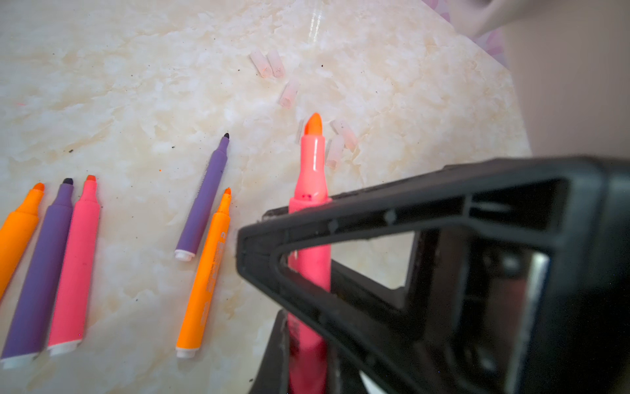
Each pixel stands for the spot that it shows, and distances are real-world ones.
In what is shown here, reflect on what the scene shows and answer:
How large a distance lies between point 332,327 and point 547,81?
0.290ft

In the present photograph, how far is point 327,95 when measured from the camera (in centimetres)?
29.9

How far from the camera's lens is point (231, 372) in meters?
0.16

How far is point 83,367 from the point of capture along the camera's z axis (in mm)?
144

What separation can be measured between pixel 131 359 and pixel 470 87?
0.54 metres

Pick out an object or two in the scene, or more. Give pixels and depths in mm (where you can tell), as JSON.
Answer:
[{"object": "pink pen", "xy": [74, 266], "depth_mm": 155}, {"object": "orange pen", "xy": [16, 231]}, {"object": "purple pen", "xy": [41, 273]}]

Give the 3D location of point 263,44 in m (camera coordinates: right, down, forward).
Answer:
(-0.061, -0.203, 0.316)

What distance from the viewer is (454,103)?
350 millimetres

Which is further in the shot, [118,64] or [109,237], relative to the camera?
[118,64]

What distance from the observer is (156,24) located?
0.951ft

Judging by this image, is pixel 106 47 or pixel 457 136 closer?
pixel 106 47

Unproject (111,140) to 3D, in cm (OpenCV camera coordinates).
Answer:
(-18.8, -5.0, 21.2)

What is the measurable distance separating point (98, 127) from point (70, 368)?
18.8 cm

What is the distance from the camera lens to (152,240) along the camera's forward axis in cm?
18.4

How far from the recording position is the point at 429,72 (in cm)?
37.3

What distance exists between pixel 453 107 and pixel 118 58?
0.46 m

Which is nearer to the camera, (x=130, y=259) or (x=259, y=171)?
(x=130, y=259)

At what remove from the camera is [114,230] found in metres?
0.18
